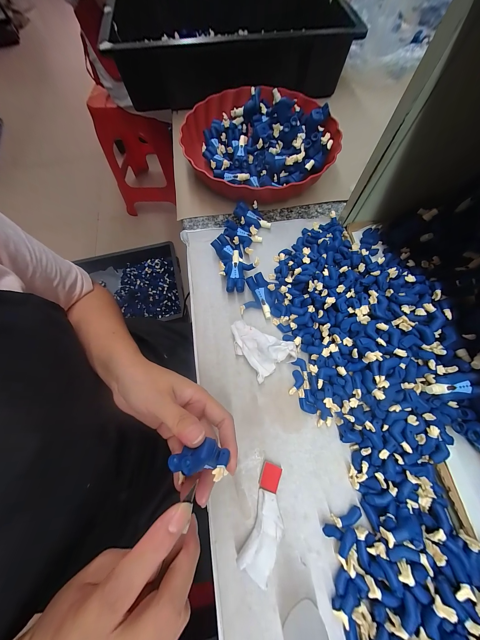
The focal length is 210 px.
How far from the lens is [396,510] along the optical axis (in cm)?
19.2

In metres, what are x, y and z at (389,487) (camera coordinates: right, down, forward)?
(0.139, 0.156, 0.199)

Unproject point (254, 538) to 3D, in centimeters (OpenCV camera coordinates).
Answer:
(1.3, 19.7, 19.2)

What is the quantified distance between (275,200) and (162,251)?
3.040 ft

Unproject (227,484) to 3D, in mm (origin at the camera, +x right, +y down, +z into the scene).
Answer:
(-12, 166, 215)

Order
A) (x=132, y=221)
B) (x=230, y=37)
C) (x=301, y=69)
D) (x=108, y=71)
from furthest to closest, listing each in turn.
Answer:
(x=132, y=221) → (x=108, y=71) → (x=301, y=69) → (x=230, y=37)

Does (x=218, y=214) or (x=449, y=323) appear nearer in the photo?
(x=449, y=323)

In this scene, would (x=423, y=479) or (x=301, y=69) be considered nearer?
(x=423, y=479)

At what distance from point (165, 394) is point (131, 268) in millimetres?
1088

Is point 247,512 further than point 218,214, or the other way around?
point 218,214

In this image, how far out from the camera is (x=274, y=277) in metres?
0.30

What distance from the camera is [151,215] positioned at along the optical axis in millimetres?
1307

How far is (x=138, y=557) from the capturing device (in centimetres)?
10.9

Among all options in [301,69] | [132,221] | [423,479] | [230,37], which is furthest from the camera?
[132,221]

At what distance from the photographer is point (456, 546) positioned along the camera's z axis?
0.17 m

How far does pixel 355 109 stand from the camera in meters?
0.48

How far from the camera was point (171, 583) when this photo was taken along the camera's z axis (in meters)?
0.12

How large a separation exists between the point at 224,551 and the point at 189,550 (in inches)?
3.72

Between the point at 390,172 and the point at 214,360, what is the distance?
0.30m

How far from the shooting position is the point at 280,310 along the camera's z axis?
27.8cm

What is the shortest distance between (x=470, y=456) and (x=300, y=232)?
313mm

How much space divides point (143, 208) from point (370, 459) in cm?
151.0

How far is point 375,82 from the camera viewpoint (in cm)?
45.0
